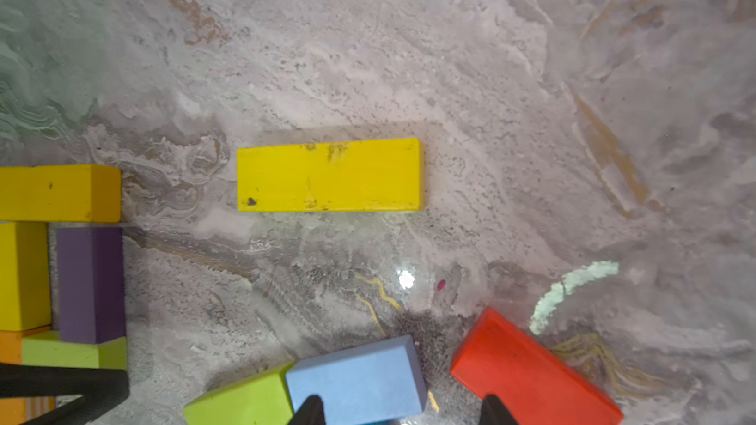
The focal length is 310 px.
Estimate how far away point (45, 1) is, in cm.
19.2
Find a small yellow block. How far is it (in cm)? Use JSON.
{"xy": [340, 175], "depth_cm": 13.7}
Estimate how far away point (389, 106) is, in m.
0.147
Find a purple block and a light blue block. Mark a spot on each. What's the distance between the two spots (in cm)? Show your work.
Purple block: pixel (88, 246), depth ≈ 17.0 cm
Light blue block: pixel (368, 385), depth ≈ 13.8 cm
Offset across the image ≈ 16.6 cm
Depth offset = 17.0 - 13.8 = 3.2 cm
Straight-line distance = sqrt(offset across the image^2 + depth offset^2) = sqrt(16.6^2 + 3.2^2) = 16.9 cm
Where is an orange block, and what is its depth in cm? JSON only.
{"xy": [565, 414], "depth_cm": 12.1}
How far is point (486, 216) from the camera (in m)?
0.139
